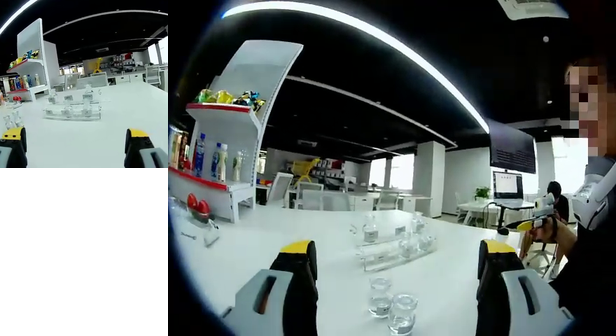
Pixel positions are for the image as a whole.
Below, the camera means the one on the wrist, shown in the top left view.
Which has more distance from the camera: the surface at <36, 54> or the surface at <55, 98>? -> the surface at <36, 54>
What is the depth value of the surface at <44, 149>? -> 23.2 centimeters
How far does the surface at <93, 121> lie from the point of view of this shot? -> 40.3 centimeters
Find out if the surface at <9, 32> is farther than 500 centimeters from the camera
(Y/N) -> N
